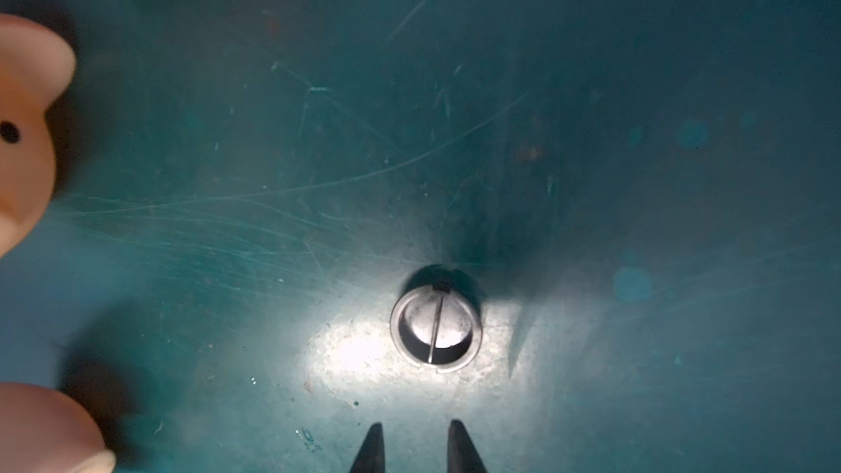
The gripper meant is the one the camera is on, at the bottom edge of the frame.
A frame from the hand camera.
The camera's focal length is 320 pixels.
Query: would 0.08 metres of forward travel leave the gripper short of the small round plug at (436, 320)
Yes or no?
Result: no
